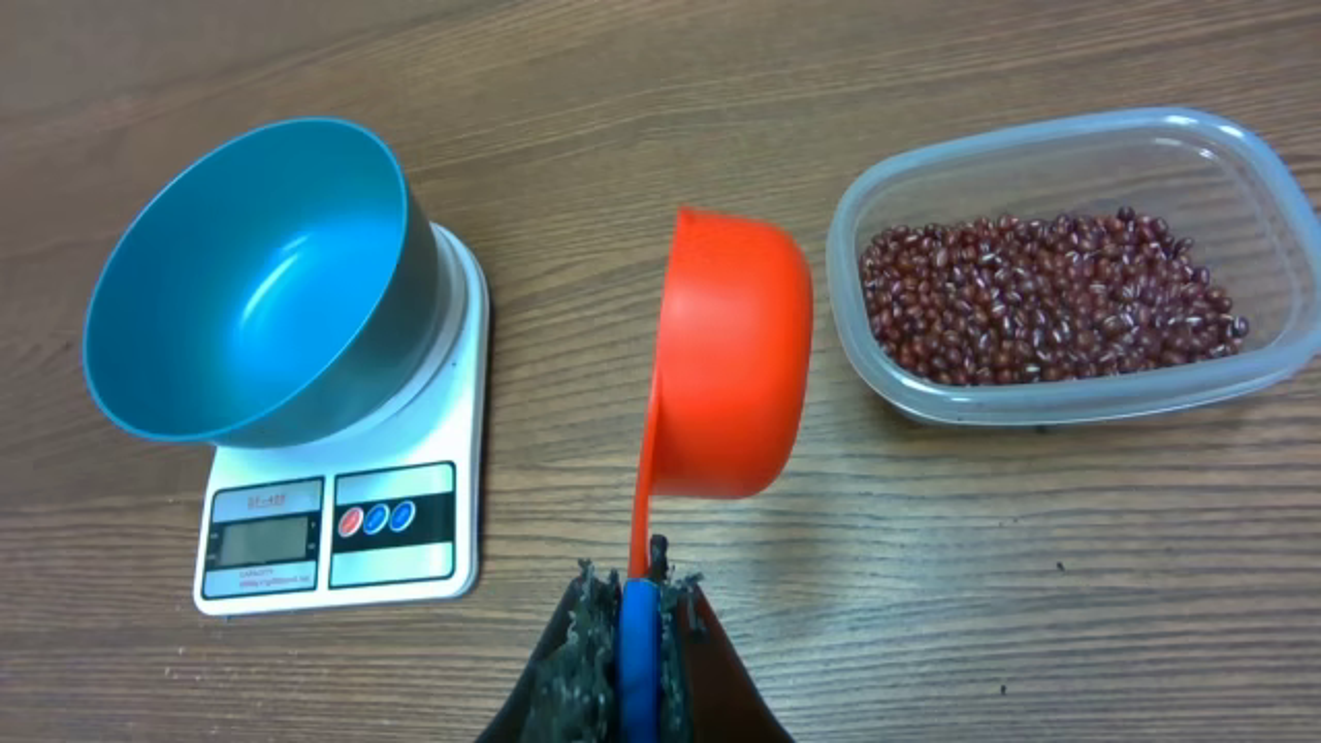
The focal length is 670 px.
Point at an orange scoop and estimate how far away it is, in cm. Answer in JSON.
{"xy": [735, 302], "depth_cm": 12.1}
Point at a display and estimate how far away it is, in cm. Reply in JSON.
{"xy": [269, 539], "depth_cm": 33.4}
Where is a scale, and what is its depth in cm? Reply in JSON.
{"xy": [341, 512], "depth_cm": 32.9}
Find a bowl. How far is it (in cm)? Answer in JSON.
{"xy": [1171, 162], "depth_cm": 26.2}
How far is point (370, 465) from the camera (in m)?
0.333
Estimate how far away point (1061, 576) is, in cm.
26.3
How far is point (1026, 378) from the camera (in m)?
0.246
